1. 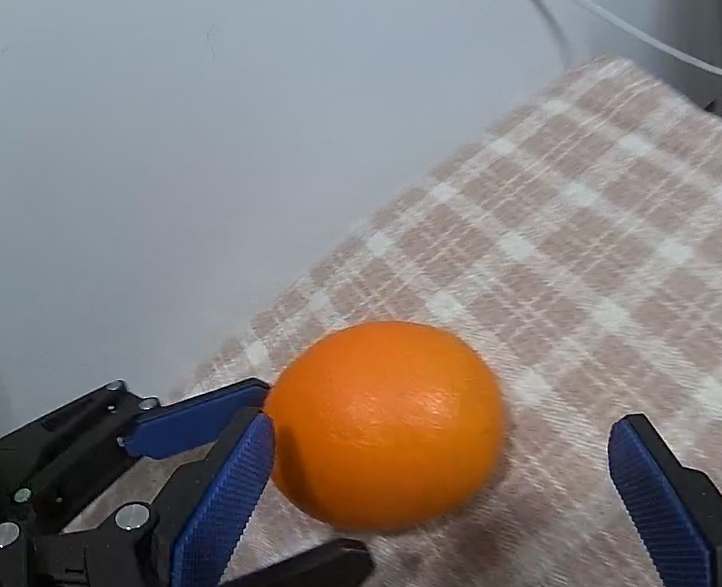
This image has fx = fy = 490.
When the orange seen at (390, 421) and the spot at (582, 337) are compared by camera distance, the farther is the spot at (582, 337).
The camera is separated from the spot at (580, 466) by 0.135 meters.
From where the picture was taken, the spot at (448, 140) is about 0.239 meters away.
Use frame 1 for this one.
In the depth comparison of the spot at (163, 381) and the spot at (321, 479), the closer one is the spot at (321, 479).
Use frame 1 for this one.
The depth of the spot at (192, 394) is 0.233 meters.
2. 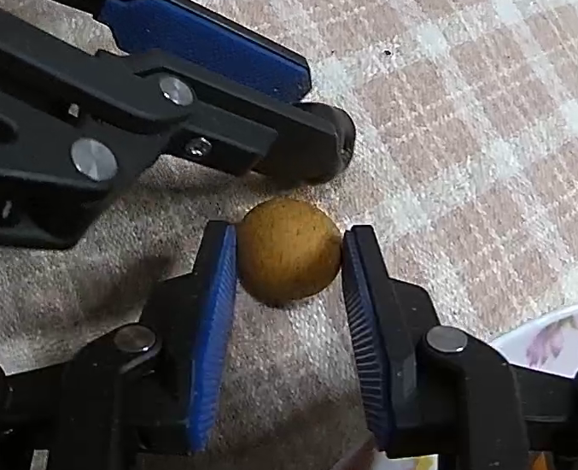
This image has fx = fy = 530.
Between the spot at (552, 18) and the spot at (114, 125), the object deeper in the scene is the spot at (552, 18).
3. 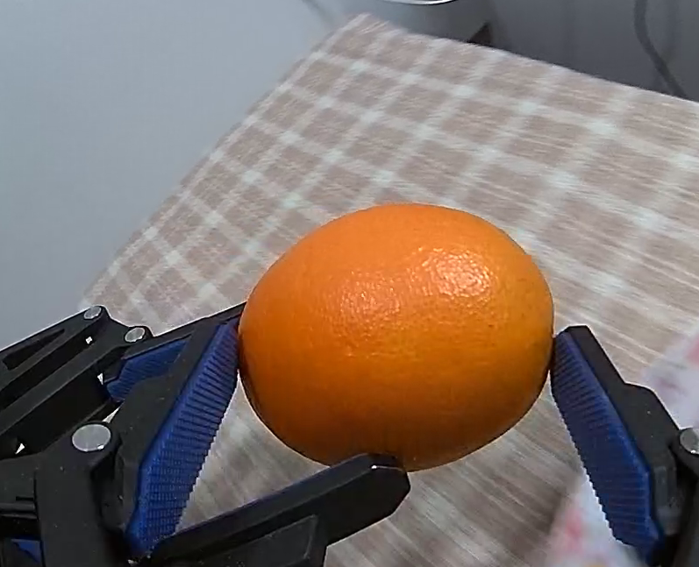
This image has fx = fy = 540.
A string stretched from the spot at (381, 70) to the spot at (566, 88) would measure 0.140 meters.
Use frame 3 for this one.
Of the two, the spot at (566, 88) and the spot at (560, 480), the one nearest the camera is the spot at (560, 480).
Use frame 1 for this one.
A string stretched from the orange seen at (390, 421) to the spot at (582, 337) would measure 0.082 meters.
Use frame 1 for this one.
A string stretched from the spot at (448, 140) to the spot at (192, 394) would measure 0.181 meters.
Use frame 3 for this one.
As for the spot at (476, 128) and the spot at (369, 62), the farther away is the spot at (369, 62).
